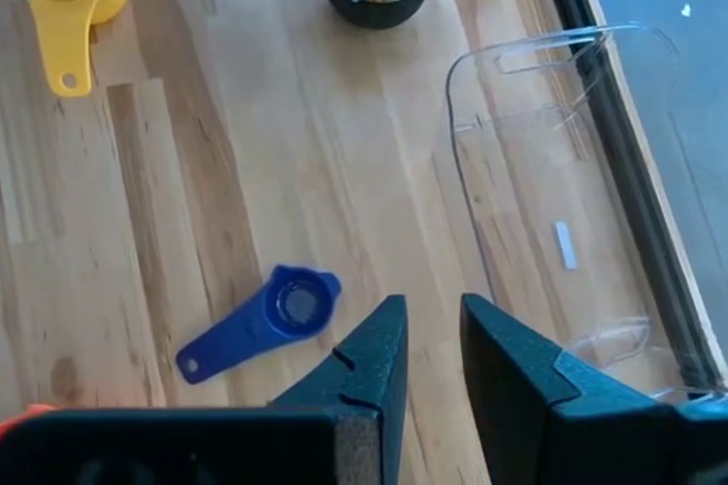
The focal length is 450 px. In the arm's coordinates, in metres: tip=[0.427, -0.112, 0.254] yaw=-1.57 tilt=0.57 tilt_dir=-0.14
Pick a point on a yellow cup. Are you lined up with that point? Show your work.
Yellow cup: at (71, 6)
Spot straight below the gripper: (379, 325)
Offset right in the picture ≈ -0.238 m
Offset up in the picture ≈ 0.232 m
Picture right, in the arm's axes = (cos(yaw), sin(yaw)) = (cos(-1.57), sin(-1.57)) = (0.001, -1.000)
Picture up, in the arm's axes = (-sin(yaw), cos(yaw)) = (1.000, 0.001)
Move = offset right · picture right + offset up · picture up = -0.238 · (0.001, -1.000) + 0.232 · (1.000, 0.001) = (0.232, 0.238) m
Goal = tip + move = (0.427, -0.112) + (0.232, 0.238) = (0.659, 0.126) m
Length of the move = √(0.232² + 0.238²) = 0.332 m
Lined up (within 0.02 m)? 0.332 ≥ 0.02, so no
